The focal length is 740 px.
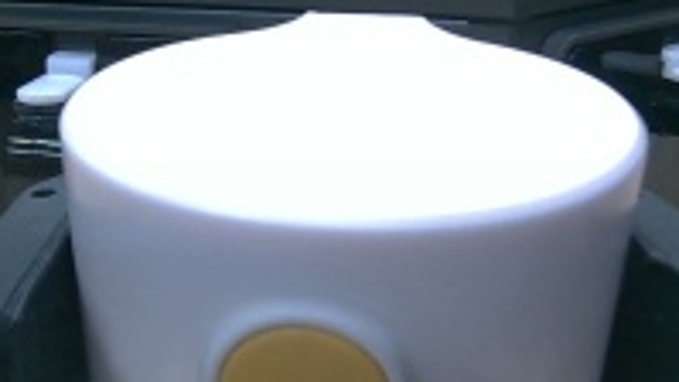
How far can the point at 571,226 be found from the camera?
66 millimetres

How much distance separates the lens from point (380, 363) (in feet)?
0.207

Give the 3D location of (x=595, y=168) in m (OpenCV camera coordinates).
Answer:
(0.022, -0.002, 0.068)

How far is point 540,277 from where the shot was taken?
66 millimetres

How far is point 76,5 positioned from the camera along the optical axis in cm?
19.8

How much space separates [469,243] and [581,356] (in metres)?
0.023

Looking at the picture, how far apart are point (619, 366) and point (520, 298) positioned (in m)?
0.030

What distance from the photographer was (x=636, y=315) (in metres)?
0.084

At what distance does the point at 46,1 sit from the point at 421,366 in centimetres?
17.6

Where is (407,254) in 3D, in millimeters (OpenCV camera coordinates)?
(5, 5, 60)

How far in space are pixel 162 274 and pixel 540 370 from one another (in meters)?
0.036

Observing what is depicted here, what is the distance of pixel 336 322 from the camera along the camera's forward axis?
6.2cm

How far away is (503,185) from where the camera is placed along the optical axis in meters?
0.064

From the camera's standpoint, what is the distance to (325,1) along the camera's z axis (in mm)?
184

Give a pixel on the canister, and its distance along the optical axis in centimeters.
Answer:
[342,277], 6.0 centimeters
